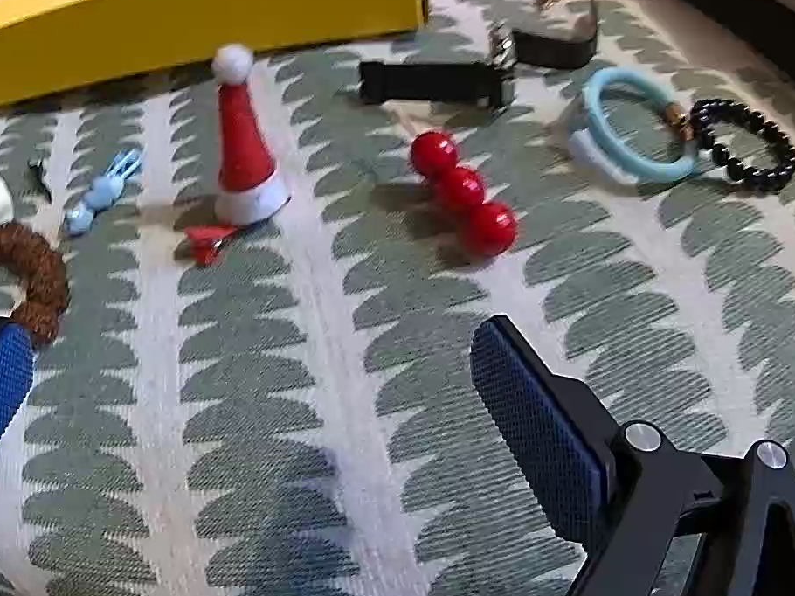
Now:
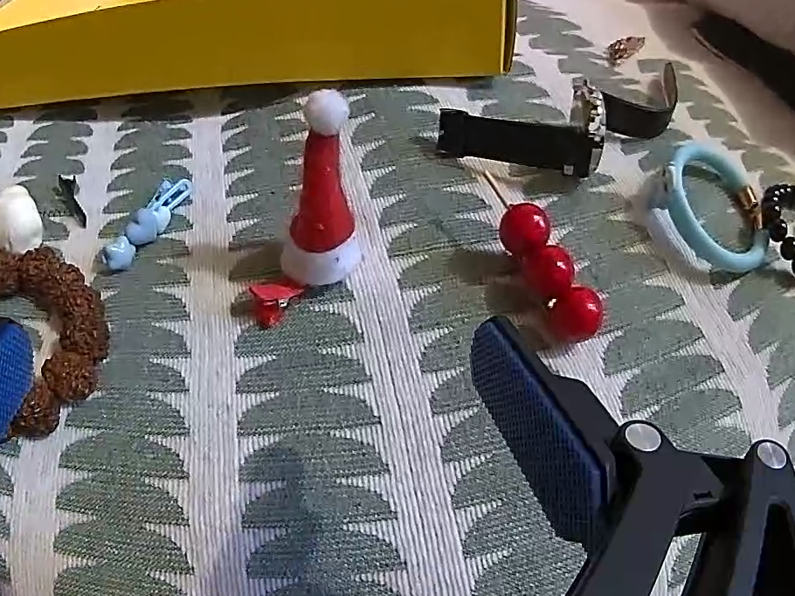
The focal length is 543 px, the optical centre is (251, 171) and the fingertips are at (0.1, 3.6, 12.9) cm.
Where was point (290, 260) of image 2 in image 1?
[221, 205]
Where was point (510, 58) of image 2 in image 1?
[427, 9]
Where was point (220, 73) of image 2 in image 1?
[165, 55]
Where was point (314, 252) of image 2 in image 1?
[236, 192]
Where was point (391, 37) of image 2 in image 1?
[313, 3]
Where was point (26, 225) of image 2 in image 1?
out of view
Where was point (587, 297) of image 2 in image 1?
[498, 211]
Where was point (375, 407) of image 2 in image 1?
[301, 327]
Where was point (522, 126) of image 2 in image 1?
[433, 66]
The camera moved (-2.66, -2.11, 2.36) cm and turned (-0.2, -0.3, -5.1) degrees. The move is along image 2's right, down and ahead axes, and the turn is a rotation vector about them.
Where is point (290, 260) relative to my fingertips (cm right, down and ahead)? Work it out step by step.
Match in image 1: (221, 205)
Lens distortion: small
With the camera's turn undone = (221, 205) rotated by (0.2, 0.3, 5.1) degrees = (221, 200)
Parallax in x = 221 - 290 = -69 px
Pixels from centre = 221 - 251 = -30 px
Depth = (focal length · move right - pixels from centre · move ahead) / parallax = (543 · (-2.66) - (-30) · 2.36) / (-69) = (-1444.38 - (-70.8)) / (-69) = -1373.58 / (-69) = 19.9 cm
Right of the camera = (x - centre x) · depth / focal length = (290 - 251) · 19.9 / 543 = 1.4 cm
Down from the camera = (y - centre y) · depth / focal length = (260 - 171) · 19.9 / 543 = 3.3 cm
From the fingertips = (right, down, depth) - fingertips = (1.4, 3.3, 19.9) - (0.1, 3.6, 12.9) = (1.3, -0.3, 7.0) cm
Between the fingers? no
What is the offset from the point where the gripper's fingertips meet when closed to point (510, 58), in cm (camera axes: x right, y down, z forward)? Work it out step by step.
Match in image 1: (427, 9)
Lens distortion: too large to triangulate
Estimated depth ≈ 24.2 cm
Right of the camera ≈ 12.8 cm
Down from the camera ≈ -5.6 cm
From the fingertips = (right, down, depth) - fingertips = (12.8, -5.6, 24.2) - (0.1, 3.6, 12.9) = (12.7, -9.2, 11.3) cm
Between the fingers? no
